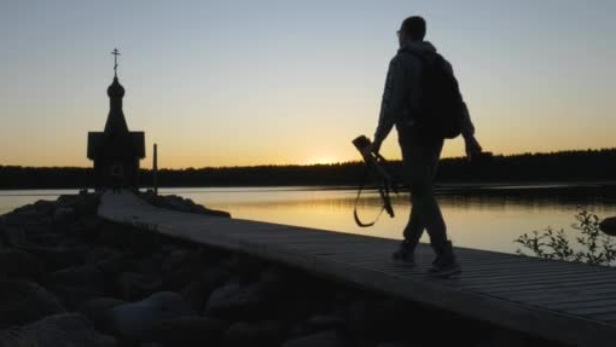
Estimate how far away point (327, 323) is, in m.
6.902
